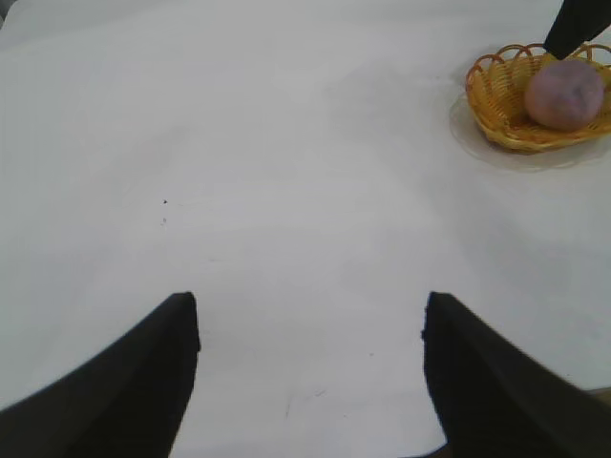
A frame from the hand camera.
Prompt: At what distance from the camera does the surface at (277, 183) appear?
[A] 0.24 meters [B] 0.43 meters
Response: [B]

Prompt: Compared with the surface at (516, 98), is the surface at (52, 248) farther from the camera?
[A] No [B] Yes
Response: [A]

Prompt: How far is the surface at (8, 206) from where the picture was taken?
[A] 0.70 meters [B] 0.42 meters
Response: [B]

